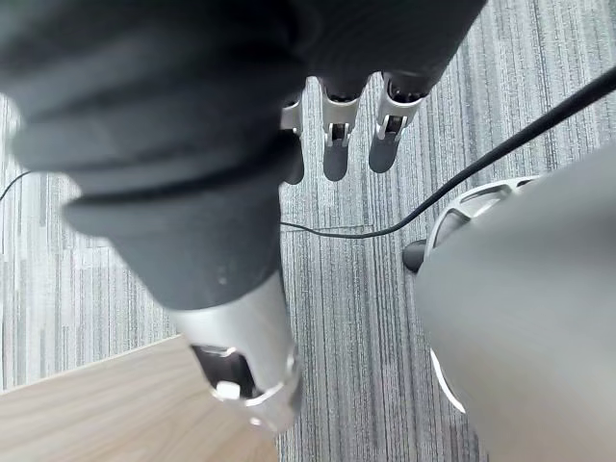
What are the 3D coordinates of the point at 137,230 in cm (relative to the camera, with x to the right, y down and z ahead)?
(-3.8, -0.3, 6.9)

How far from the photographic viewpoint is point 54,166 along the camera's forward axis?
0.061 meters

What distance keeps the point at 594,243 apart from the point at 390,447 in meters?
0.606

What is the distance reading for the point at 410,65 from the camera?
0.071 metres

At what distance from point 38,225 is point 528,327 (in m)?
1.267

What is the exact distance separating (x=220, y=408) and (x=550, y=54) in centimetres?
85.5

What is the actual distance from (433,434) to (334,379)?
20.5 centimetres

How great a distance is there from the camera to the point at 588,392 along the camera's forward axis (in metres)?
0.100

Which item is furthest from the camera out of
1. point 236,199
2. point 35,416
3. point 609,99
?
point 609,99

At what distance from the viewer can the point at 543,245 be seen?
0.143 m

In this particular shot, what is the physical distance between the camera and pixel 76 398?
28.6 cm

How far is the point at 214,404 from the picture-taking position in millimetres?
462

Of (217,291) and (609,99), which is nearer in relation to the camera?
(217,291)

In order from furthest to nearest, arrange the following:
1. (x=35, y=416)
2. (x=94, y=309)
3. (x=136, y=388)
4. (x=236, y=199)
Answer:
(x=94, y=309) → (x=136, y=388) → (x=35, y=416) → (x=236, y=199)

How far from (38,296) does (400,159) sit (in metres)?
1.155

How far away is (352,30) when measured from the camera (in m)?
0.050

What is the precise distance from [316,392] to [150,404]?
0.365 meters

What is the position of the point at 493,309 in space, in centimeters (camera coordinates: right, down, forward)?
(9.9, 3.4, 14.8)

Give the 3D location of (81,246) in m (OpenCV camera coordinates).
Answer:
(-0.659, 0.015, 0.883)

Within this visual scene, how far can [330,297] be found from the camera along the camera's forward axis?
0.628 m

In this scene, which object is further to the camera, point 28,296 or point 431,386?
point 28,296

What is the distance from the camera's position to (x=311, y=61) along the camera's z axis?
5.5 centimetres
